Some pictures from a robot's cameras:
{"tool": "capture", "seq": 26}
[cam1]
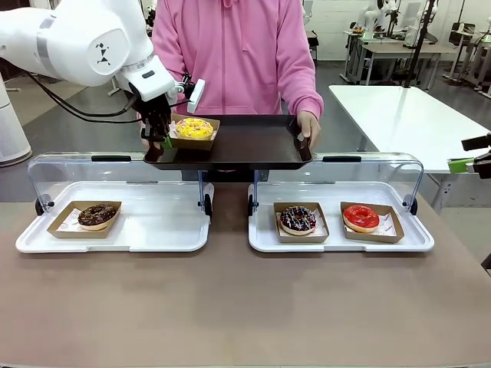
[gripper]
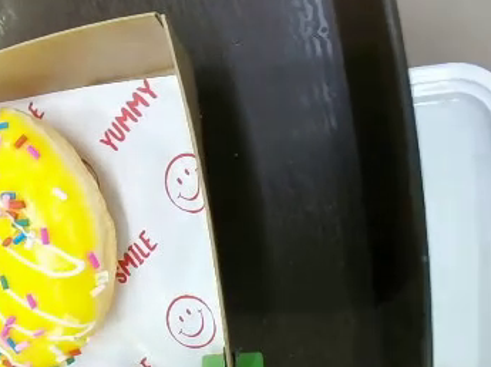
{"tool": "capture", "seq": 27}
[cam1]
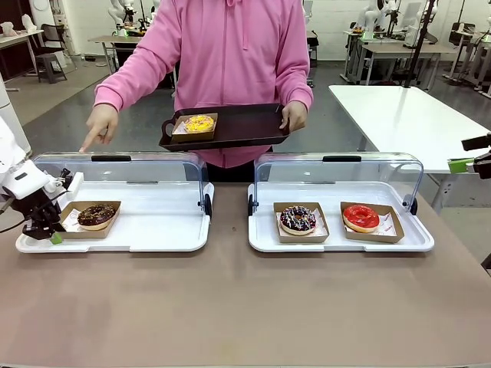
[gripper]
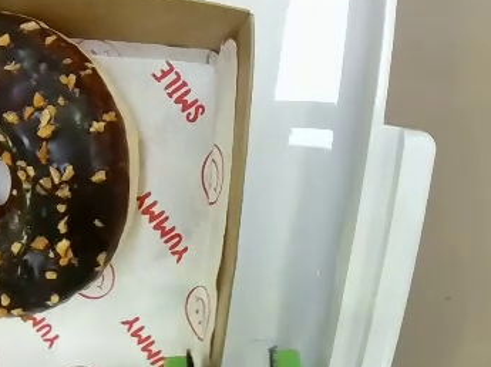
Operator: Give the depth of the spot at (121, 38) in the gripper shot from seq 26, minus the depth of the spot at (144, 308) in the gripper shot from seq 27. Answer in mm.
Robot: -32 mm
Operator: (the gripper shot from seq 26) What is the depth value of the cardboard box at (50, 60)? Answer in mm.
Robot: 141 mm
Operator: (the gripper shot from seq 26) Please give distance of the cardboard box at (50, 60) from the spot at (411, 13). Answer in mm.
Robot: 261 mm
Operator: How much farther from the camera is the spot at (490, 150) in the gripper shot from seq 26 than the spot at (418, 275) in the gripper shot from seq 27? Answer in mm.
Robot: 146 mm
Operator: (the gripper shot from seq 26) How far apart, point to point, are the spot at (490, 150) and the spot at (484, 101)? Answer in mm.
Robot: 34 mm
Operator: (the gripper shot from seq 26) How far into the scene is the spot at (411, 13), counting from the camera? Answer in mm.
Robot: 324 mm
